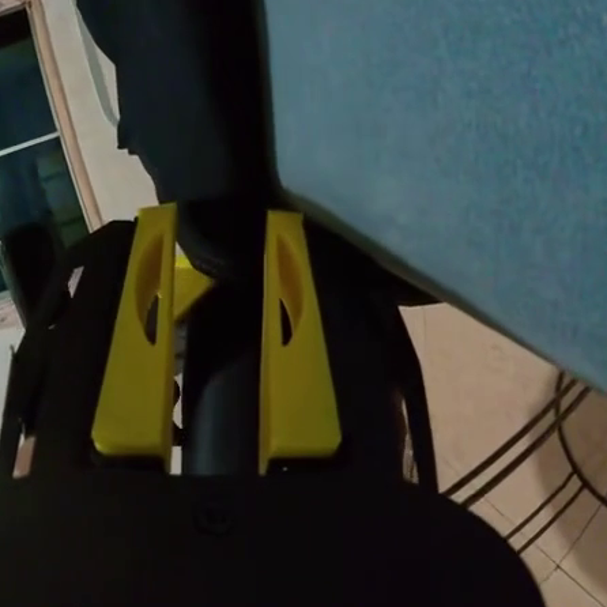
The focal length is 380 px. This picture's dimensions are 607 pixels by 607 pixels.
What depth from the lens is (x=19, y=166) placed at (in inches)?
96.21

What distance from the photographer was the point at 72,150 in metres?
2.362

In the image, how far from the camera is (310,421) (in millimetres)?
71

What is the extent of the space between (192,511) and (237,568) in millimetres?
10

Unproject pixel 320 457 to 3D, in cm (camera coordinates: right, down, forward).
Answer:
(0.4, 2.8, 6.9)

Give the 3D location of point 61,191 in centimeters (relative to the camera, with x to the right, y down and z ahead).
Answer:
(-199.6, -89.0, 266.6)

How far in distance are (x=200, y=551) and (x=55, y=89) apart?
10.406 feet

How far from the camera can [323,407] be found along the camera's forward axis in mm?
74

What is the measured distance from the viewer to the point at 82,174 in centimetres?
246.3

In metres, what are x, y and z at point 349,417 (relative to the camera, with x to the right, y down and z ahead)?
(0.009, 0.022, 0.074)

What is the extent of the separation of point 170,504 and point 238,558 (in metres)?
0.012

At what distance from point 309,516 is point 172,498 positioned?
20mm

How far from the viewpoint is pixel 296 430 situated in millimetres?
69

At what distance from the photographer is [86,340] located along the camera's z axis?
72 mm

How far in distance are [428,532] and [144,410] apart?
52mm

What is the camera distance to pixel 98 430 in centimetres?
6.1

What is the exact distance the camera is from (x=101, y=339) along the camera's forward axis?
73 mm
